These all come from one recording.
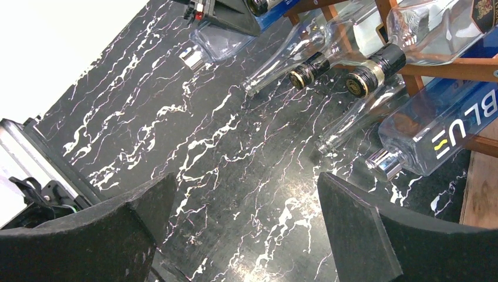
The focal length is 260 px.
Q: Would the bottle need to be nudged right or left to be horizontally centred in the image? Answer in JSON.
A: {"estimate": "left"}
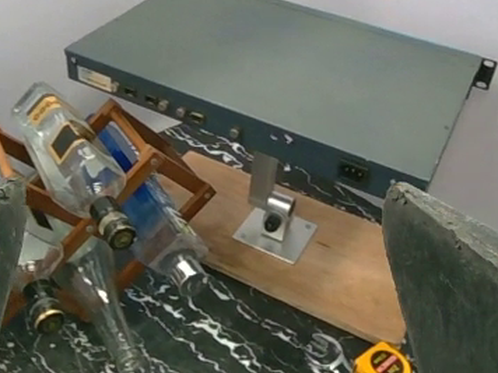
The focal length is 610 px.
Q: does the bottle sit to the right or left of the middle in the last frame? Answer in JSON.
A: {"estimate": "left"}
